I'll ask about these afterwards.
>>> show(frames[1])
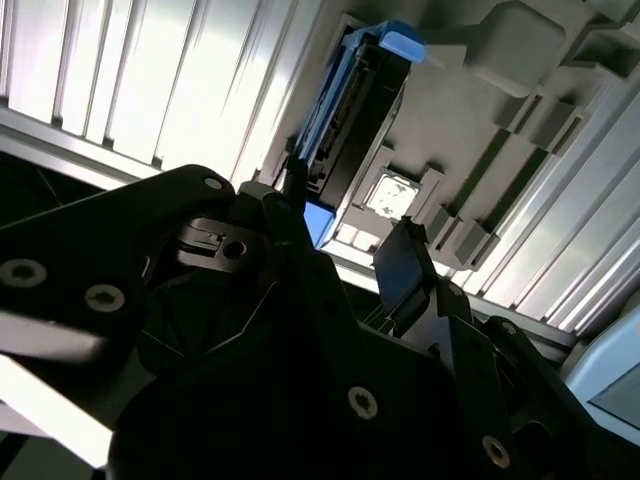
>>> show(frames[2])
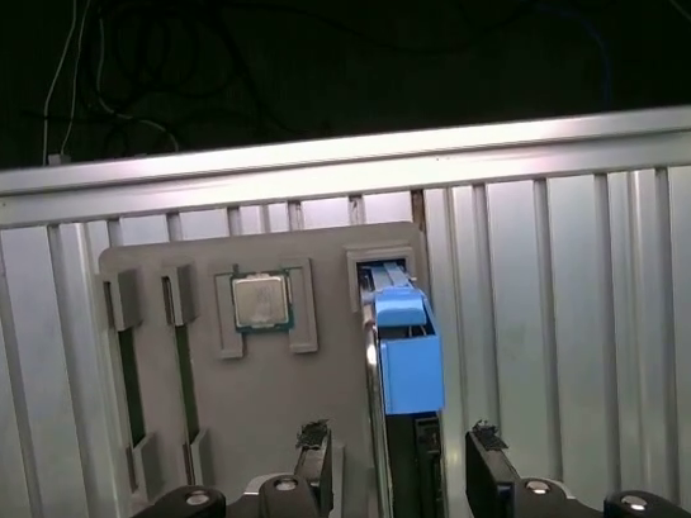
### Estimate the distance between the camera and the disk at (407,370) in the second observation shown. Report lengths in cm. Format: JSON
{"value_cm": 17.1}

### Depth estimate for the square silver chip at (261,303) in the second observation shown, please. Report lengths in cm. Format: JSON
{"value_cm": 31.0}

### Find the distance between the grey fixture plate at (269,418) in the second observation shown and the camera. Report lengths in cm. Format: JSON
{"value_cm": 33.0}

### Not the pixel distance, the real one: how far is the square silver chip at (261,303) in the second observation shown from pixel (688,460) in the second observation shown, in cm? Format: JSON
{"value_cm": 30.7}

